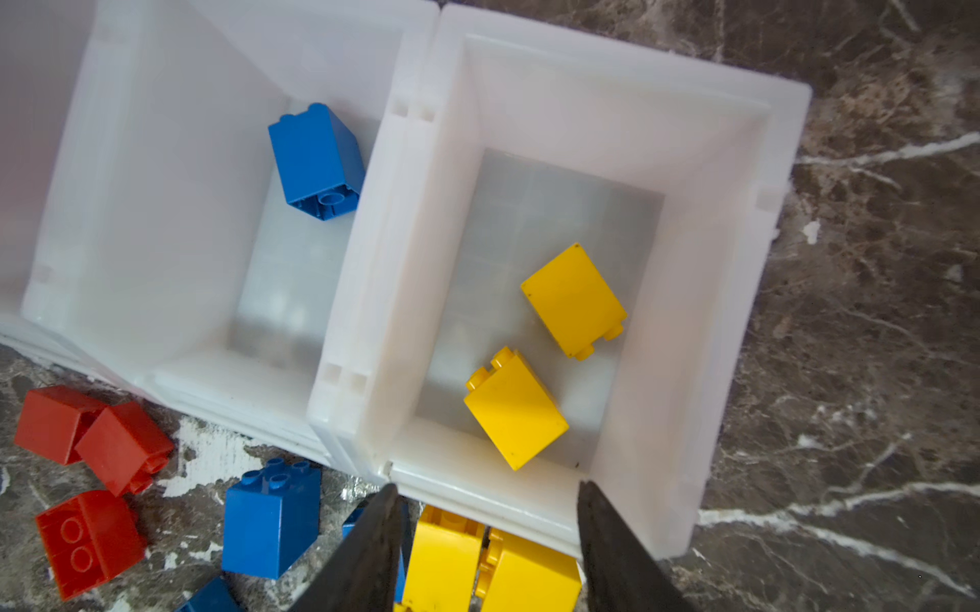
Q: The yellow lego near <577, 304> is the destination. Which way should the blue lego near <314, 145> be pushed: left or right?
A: right
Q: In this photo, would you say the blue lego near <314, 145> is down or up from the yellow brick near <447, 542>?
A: up
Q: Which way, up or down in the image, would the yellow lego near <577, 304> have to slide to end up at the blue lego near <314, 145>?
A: up
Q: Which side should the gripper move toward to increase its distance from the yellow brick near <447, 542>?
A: right
